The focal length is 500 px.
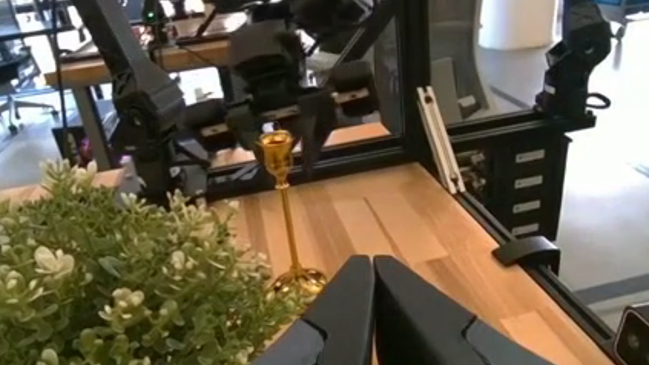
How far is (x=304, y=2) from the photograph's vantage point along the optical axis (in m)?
0.494

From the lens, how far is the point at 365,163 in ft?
2.488

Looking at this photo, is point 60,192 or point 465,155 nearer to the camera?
point 60,192

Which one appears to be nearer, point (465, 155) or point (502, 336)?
point (502, 336)

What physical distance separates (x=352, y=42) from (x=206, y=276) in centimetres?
53.4

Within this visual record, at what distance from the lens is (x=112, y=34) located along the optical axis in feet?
1.969

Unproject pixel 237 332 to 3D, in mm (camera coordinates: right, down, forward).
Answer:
(-40, 68, 224)

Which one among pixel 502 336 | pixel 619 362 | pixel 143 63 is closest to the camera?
pixel 502 336

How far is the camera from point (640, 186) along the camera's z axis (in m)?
2.541

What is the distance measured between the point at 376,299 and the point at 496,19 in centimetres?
458.2

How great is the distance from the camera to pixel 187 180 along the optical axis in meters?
0.701

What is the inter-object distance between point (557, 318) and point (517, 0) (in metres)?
4.272

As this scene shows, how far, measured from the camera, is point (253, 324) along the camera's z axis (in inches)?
9.39

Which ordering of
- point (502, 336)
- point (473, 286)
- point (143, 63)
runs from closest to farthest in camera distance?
point (502, 336) → point (473, 286) → point (143, 63)

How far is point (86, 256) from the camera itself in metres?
0.204

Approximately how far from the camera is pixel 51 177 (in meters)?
0.241

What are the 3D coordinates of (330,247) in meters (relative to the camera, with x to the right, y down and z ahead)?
(0.007, 0.076, 0.577)

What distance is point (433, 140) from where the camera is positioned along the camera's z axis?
70.7 cm

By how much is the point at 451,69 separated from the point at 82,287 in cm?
176.5

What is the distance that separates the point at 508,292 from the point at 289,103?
27.7 centimetres

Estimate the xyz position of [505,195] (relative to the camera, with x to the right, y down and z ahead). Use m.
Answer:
(0.305, 0.022, 0.832)

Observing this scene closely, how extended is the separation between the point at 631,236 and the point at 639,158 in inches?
34.39

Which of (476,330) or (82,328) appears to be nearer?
(476,330)
